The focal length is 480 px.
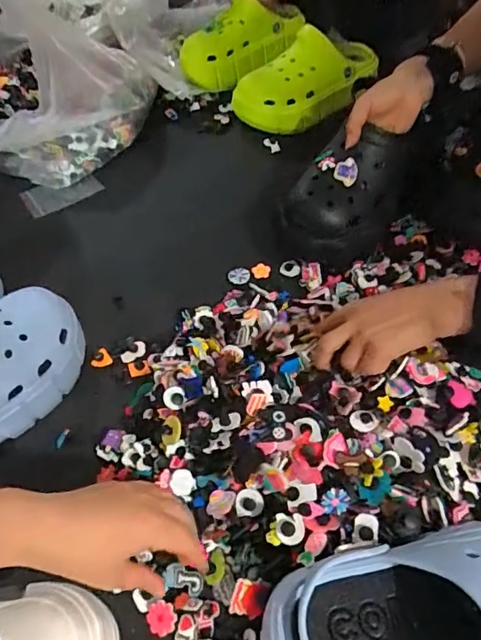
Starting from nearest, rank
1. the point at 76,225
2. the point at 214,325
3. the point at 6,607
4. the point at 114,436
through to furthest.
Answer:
the point at 6,607
the point at 114,436
the point at 214,325
the point at 76,225

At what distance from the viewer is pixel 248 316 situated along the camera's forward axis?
1.778 ft

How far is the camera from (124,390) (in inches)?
21.31

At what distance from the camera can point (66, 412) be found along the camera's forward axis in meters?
0.530

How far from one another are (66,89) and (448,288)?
70.1 cm

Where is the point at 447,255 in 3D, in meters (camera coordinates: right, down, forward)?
(0.264, -0.082, 0.618)

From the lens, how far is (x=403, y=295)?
448 millimetres

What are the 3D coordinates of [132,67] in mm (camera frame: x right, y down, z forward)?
(-175, -408, 797)

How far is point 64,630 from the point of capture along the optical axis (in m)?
0.348

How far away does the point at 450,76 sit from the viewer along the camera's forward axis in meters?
0.587

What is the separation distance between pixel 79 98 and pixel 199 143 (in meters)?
0.207

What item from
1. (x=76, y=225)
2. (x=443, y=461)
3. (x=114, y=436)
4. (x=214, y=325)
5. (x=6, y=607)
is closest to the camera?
(x=6, y=607)

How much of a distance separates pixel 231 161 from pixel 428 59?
0.321 metres

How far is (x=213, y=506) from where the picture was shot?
43.5 centimetres

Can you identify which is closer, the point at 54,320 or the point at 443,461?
the point at 443,461

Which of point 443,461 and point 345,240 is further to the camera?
point 345,240

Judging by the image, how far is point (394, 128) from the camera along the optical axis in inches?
23.22

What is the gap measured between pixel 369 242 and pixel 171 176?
0.362m

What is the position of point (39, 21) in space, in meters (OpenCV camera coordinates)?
(-0.308, -0.457, 0.760)

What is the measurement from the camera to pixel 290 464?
0.415 meters

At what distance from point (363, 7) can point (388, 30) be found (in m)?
0.063

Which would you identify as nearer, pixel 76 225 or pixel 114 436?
pixel 114 436

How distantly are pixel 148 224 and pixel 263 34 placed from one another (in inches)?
16.25
